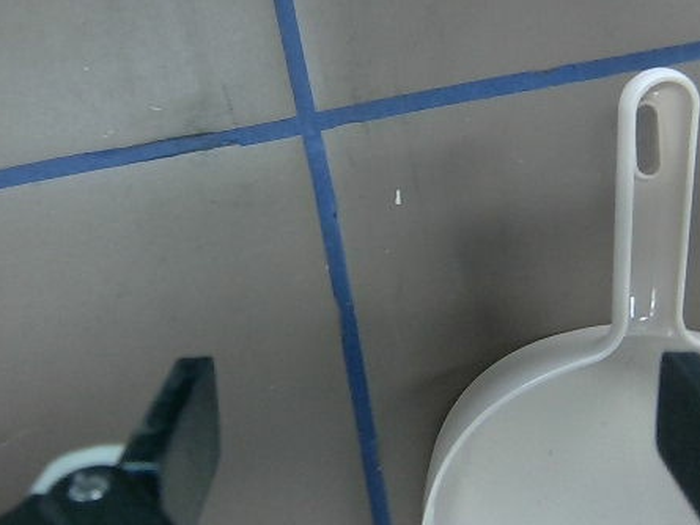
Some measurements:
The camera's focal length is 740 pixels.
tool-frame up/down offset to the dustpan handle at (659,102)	1.3 in up
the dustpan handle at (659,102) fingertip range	11.2 in
